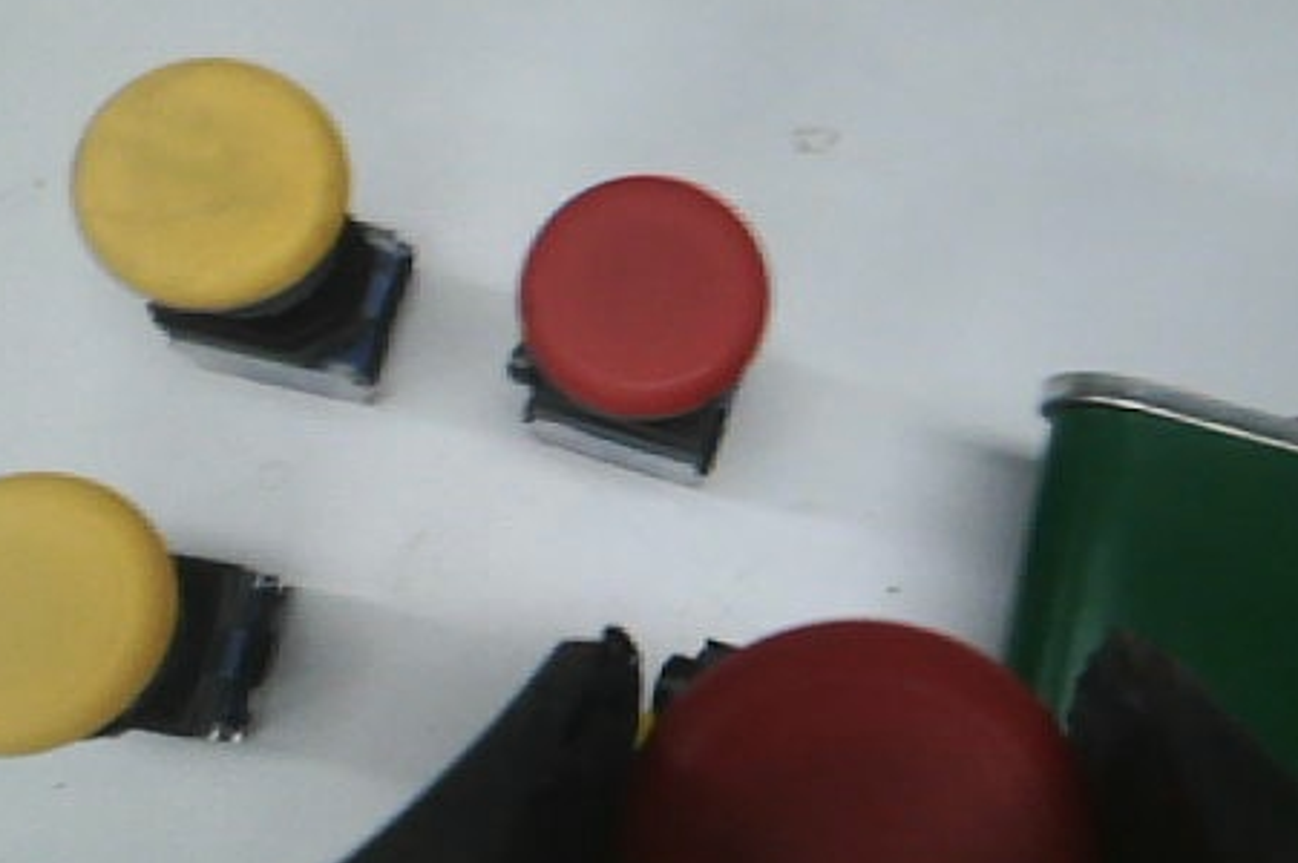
Prompt: Need depth of the yellow button at pixel (56, 576) from the camera.
[1] 0.190 m
[2] 0.387 m
Response: [1] 0.190 m

Prompt: Find the depth of the red button at pixel (643, 289).
[1] 0.212 m
[2] 0.134 m
Response: [1] 0.212 m

Prompt: gripper aperture needed for the red button at pixel (643, 289)?
[1] 0.052 m
[2] 0.075 m
[3] 0.108 m
[4] 0.036 m
Response: [4] 0.036 m

Prompt: If you stretched a string from the yellow button at pixel (56, 576) straight to the red button at pixel (643, 289), how long would it be?
[1] 0.088 m
[2] 0.157 m
[3] 0.279 m
Response: [1] 0.088 m

